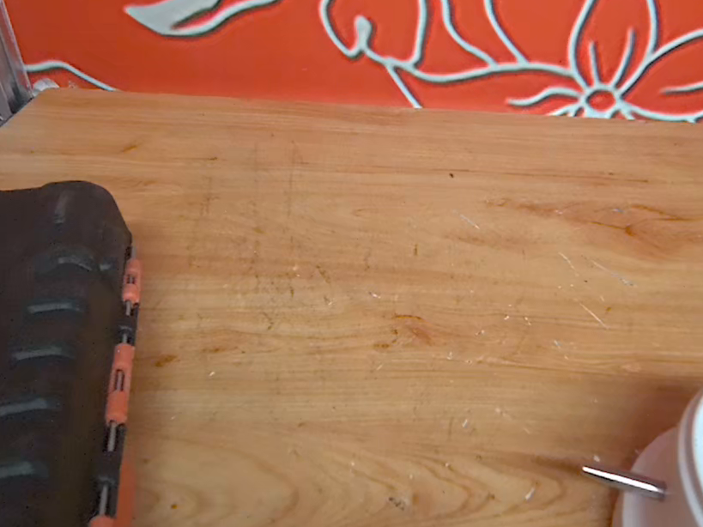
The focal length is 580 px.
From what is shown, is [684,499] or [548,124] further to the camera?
[548,124]

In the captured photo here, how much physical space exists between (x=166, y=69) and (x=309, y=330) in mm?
297

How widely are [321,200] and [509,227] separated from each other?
11.7cm

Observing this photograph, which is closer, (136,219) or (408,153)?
(136,219)

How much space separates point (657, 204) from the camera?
14.27 inches

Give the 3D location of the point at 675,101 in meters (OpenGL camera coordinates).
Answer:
(0.284, 0.132, -0.482)

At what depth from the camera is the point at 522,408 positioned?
0.238 meters

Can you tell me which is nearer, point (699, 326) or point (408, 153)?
point (699, 326)

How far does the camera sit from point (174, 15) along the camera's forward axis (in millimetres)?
457

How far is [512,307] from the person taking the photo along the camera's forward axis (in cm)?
28.8

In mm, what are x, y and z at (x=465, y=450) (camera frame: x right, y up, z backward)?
(46, -69, -224)

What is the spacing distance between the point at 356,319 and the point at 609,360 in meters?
0.121

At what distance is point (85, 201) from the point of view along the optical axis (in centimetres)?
25.3

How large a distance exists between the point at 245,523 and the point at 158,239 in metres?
0.178

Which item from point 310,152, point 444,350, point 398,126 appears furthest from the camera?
point 398,126

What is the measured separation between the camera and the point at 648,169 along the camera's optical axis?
395 millimetres

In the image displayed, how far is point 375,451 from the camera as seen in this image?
0.225m

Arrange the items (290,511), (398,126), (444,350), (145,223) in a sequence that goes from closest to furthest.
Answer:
1. (290,511)
2. (444,350)
3. (145,223)
4. (398,126)

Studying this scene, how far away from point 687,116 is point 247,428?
0.461 meters

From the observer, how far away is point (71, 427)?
168mm

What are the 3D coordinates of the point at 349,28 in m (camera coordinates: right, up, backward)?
(0.002, 0.172, -0.459)

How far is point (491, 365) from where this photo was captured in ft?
0.847

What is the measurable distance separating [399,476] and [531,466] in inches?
2.03
